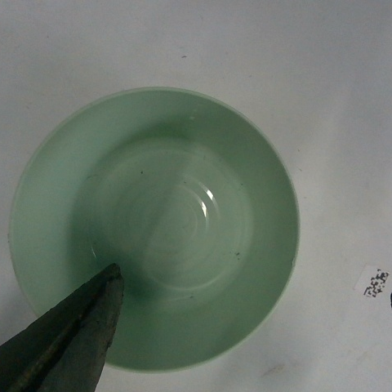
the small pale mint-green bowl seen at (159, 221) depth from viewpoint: 179 mm
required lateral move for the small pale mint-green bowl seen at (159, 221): left
